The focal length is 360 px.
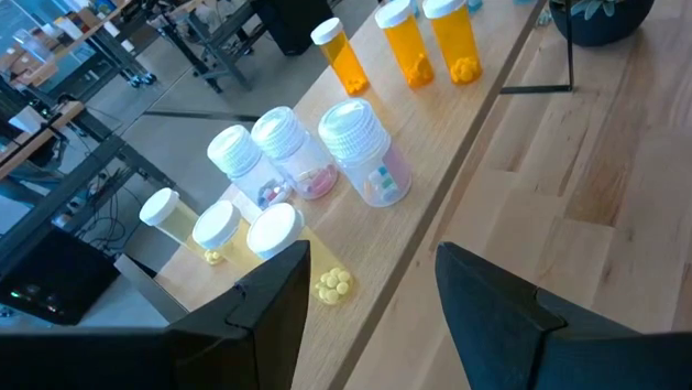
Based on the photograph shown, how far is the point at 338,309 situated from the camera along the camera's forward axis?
0.19m

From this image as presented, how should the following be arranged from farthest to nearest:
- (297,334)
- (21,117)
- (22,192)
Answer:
(22,192) → (21,117) → (297,334)

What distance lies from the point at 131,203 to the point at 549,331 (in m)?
3.17

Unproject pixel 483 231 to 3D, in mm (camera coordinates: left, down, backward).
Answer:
(-132, 35, -340)

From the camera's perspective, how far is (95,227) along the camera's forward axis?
8.948 ft

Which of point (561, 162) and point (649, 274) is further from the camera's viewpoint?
point (561, 162)

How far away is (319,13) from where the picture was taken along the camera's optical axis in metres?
3.46

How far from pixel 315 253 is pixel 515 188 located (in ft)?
0.85

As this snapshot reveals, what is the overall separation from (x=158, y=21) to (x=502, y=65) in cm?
396.0

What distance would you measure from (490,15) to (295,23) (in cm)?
332.7

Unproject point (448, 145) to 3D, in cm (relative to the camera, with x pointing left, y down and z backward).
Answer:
(-6.4, -3.1, -22.4)

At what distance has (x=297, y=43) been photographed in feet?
10.78

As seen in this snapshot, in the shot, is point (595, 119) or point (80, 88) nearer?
point (595, 119)

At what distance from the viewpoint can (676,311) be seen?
235mm

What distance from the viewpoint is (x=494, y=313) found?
74 mm

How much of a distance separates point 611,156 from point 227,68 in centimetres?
350.7

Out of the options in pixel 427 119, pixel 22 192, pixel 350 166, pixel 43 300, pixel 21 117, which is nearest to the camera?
pixel 350 166

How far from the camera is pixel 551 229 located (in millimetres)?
310

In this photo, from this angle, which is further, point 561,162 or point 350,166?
point 561,162

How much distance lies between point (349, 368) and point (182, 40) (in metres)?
4.00

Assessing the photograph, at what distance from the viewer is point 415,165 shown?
0.23m

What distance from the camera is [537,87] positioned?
1.399 feet

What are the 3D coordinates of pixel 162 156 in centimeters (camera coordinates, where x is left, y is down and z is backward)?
(165.7, -34.2, -321.0)
